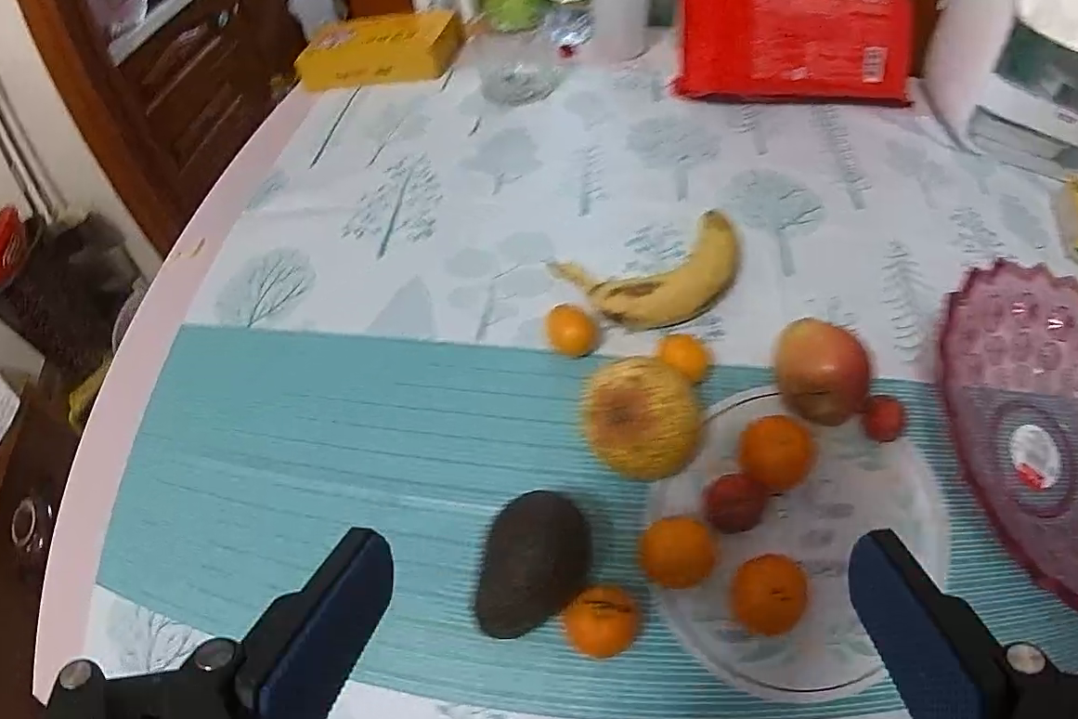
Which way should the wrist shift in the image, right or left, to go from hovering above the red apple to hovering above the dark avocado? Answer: left
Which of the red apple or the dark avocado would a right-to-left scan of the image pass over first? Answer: the red apple
